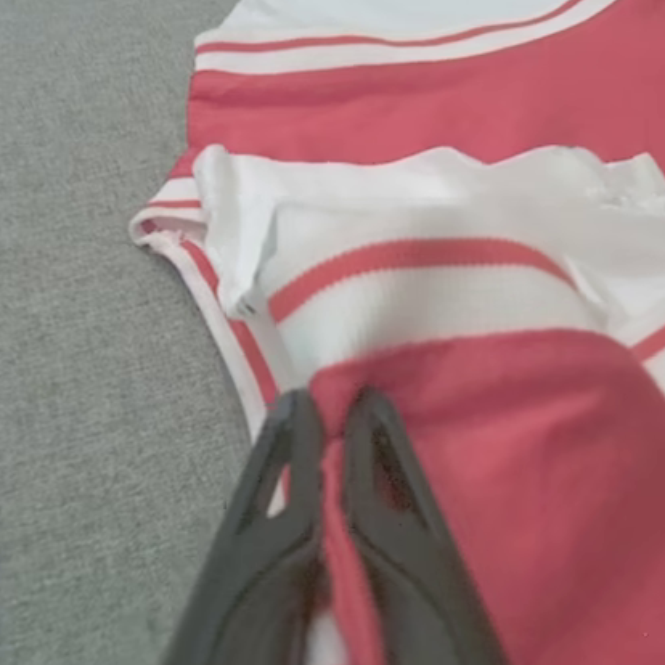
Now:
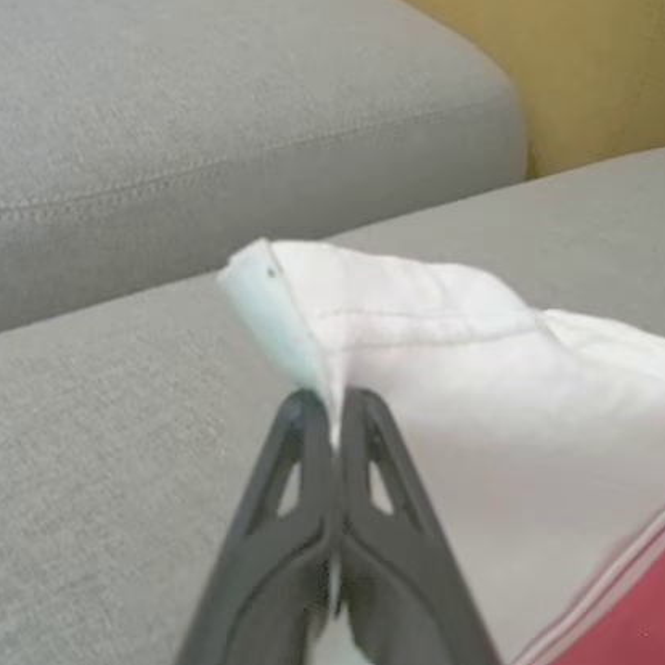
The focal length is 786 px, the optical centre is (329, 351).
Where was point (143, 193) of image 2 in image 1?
out of view
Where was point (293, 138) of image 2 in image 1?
out of view
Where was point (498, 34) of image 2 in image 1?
out of view
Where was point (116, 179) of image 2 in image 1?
out of view
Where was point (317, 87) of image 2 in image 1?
out of view
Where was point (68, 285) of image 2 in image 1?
out of view
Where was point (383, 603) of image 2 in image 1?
on the gripper
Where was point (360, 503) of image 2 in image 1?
on the gripper
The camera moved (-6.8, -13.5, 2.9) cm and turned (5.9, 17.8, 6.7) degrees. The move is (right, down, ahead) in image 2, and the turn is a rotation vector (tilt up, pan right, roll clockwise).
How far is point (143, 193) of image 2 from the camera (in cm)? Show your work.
In image 1: out of view, so can't triangulate
Estimated depth ≈ 47.6 cm
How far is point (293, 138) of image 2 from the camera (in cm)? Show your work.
In image 1: out of view, so can't triangulate
Estimated depth ≈ 54.3 cm
